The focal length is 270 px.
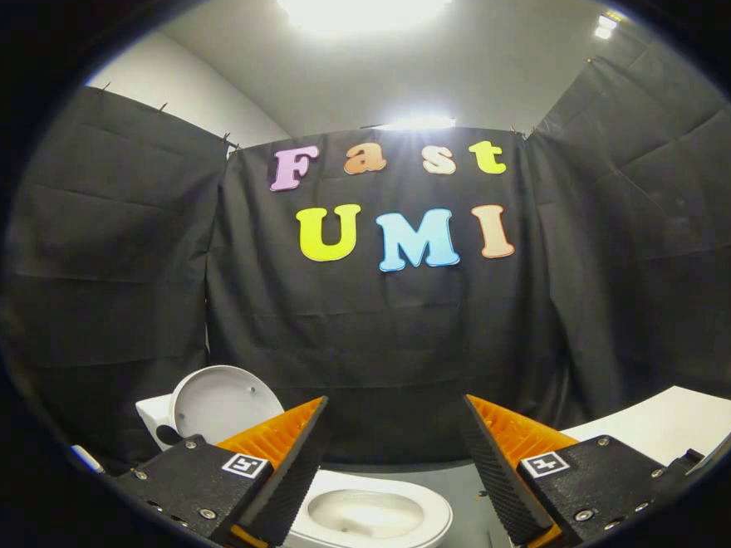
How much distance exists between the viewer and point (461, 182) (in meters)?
1.20

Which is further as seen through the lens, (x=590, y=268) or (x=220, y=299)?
(x=220, y=299)

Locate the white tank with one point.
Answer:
(151, 417)

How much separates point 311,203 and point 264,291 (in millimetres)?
547

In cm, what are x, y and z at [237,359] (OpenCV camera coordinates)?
(-69.8, 51.1, 124.3)

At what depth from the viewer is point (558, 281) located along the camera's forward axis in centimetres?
94.7

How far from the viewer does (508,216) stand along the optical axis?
3.707 feet

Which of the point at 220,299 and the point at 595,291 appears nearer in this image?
the point at 595,291

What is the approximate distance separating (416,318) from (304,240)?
676 mm

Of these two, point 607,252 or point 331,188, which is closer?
point 607,252

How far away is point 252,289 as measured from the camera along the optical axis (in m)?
1.27

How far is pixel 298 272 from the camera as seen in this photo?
4.123 feet

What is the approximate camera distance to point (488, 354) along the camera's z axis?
1.08m

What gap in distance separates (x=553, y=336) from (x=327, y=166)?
4.890 ft

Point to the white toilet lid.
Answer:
(222,404)

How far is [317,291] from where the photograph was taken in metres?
1.24

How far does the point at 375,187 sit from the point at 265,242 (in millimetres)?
625

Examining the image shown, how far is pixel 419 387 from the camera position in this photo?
1.11 meters

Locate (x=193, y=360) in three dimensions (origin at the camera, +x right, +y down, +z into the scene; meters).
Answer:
(-0.952, 0.514, 1.139)
